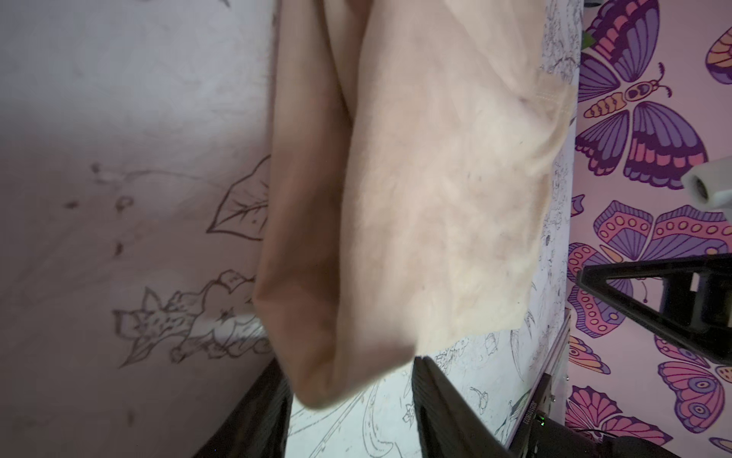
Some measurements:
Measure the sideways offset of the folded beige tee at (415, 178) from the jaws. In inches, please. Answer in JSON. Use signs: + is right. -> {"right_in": 0.8}
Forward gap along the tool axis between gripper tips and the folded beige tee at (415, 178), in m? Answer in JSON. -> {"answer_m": 0.020}
